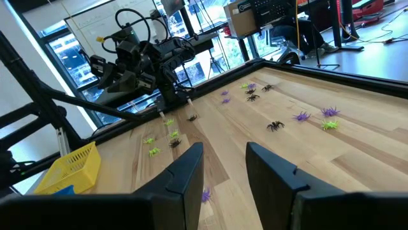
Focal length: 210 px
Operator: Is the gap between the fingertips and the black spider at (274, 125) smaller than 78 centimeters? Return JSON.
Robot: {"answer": true}
